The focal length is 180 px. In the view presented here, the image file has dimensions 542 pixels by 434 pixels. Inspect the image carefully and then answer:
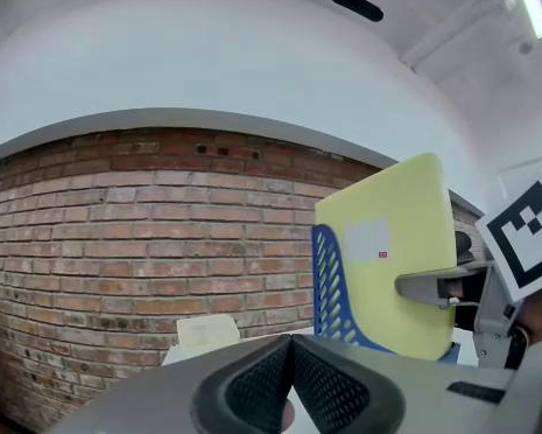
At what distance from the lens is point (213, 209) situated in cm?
57.3

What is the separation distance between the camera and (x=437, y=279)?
11.0cm

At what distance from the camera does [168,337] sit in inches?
17.21

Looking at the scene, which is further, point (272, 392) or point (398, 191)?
point (398, 191)

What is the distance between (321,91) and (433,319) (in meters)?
0.809

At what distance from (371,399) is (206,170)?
65.3cm

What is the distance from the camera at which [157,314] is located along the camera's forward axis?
44.9 centimetres

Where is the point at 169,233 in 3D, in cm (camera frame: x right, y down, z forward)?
(-31.6, 4.4, 52.0)

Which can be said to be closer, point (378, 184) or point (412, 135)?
point (378, 184)

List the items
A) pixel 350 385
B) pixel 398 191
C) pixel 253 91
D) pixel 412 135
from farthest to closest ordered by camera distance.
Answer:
pixel 412 135
pixel 253 91
pixel 398 191
pixel 350 385

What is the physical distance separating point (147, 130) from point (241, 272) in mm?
616

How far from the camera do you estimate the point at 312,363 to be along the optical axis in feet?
0.228

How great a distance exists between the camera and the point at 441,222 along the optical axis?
137mm

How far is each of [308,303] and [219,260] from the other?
349 mm

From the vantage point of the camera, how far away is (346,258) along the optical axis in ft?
0.836

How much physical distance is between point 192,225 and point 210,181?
6.22 inches

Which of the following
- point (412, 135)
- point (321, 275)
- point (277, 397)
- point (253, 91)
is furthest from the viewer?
point (412, 135)

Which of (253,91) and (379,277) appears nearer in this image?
(379,277)

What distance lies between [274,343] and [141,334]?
601 mm

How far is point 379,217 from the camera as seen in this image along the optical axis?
0.210 meters

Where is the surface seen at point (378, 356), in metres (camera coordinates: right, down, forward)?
(0.050, 0.065, 0.058)

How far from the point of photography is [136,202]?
516mm

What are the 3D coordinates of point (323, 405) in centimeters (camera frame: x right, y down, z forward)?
(2.3, 9.2, 5.4)
